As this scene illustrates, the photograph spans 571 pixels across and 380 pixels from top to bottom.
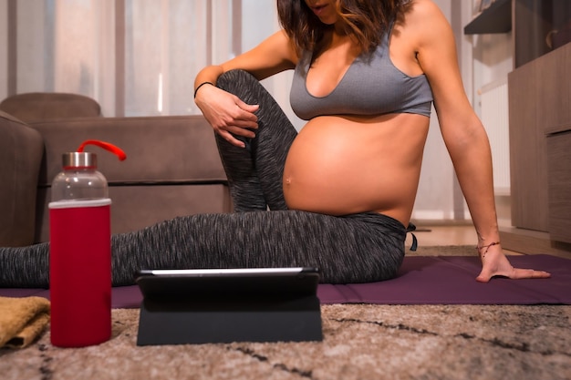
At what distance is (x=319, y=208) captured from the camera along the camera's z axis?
0.92 m

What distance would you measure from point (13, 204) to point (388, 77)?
1.17 m

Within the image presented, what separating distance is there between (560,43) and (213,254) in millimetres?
1657

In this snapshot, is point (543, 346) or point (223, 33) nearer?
point (543, 346)

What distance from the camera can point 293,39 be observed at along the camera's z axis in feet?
3.51

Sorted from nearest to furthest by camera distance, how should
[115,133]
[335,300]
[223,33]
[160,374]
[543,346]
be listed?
[160,374] → [543,346] → [335,300] → [115,133] → [223,33]

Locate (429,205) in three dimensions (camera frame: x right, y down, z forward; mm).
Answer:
(910, 98, 2893)

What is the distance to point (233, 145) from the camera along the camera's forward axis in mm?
1071

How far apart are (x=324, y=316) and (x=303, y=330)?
124 millimetres

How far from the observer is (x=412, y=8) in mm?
945

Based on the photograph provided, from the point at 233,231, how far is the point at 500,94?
223 cm

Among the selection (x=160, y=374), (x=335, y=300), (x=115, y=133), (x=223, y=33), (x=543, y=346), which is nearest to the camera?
(x=160, y=374)

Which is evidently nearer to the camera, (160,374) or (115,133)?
(160,374)

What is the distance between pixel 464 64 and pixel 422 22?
209 cm

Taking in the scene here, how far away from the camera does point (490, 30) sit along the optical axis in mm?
2652

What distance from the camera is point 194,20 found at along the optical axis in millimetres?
2771

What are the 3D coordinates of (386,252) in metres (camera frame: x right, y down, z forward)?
(0.20, 0.13, 0.92)

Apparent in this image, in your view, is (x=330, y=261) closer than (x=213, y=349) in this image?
No

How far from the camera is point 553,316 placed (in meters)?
0.70

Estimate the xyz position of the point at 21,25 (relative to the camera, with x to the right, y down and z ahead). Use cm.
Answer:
(-157, -98, 271)

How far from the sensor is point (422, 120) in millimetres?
942

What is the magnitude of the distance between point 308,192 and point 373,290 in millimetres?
228

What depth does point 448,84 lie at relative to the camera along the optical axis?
0.92 metres
